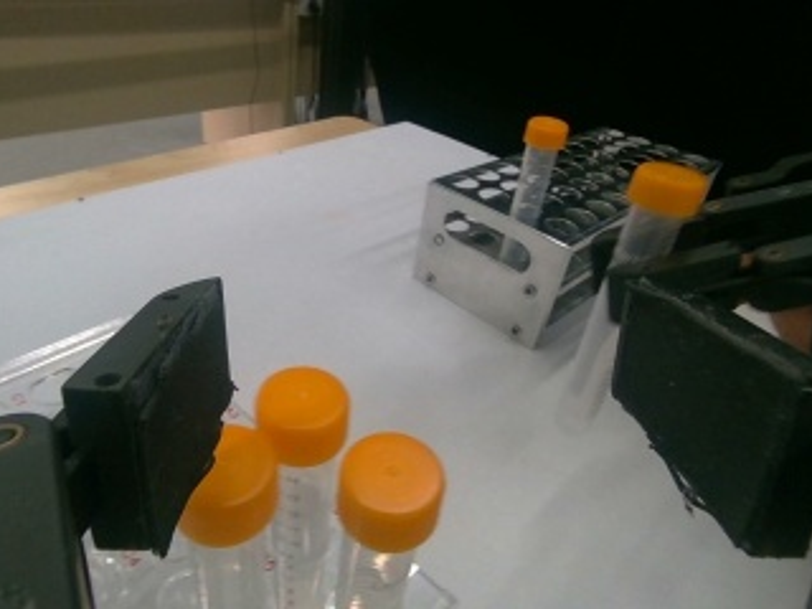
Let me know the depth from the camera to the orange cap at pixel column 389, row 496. about 10 centimeters
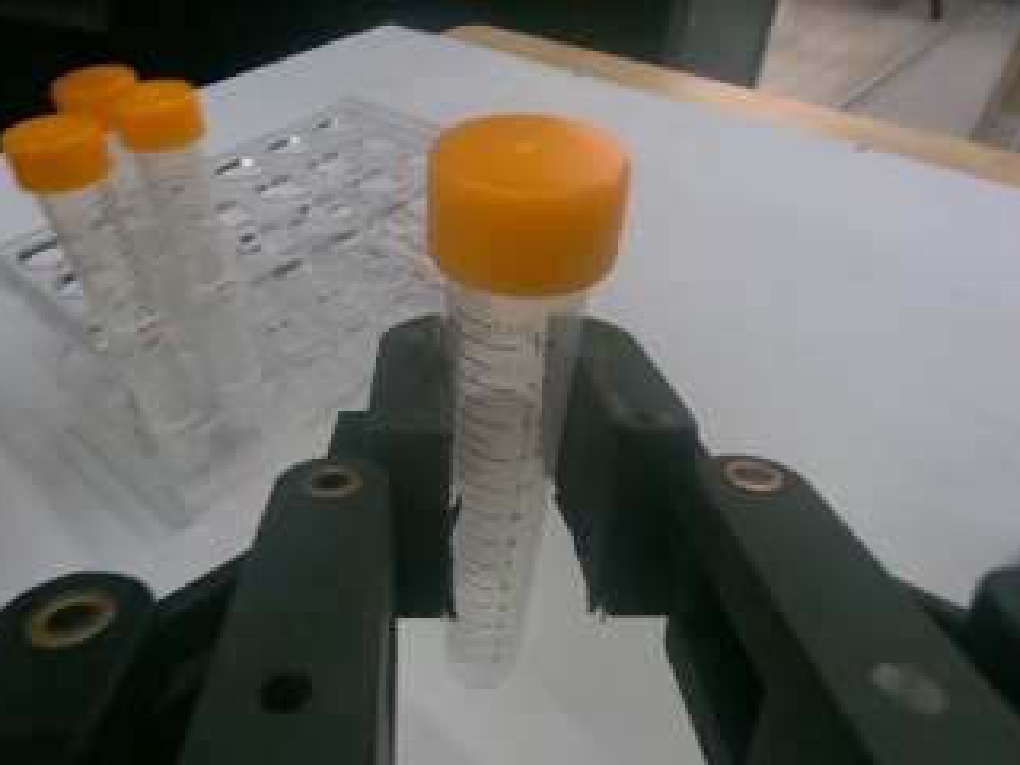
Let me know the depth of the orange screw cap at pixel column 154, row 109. about 16 centimeters
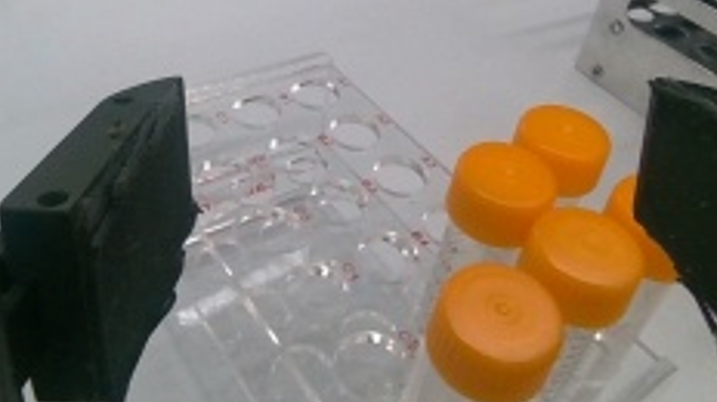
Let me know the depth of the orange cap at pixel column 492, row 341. about 10 centimeters
